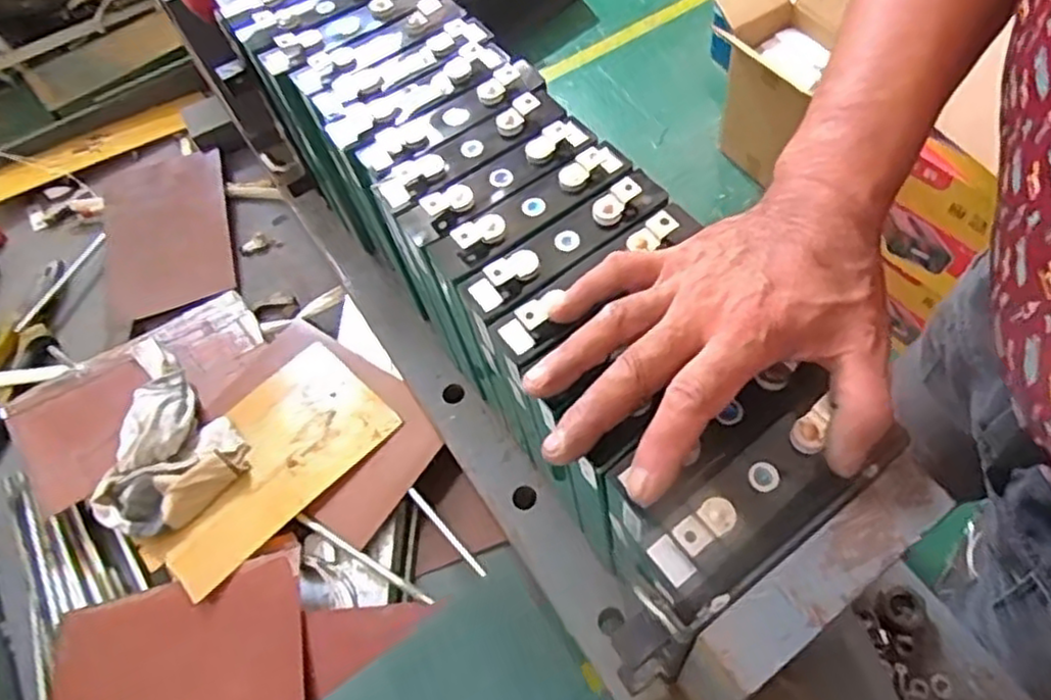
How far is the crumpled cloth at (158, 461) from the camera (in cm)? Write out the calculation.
Edge pixels: (106, 528), (223, 416)
Physical size: about 13.6 cm
Size in pixels = sqrt((223 - 106)^2 + (528 - 416)^2) = 162 px
Focal length: about 720 px
Depth = focal length * physical size / size in pixels = 720 * 13.6 / 162 = 60.4 cm
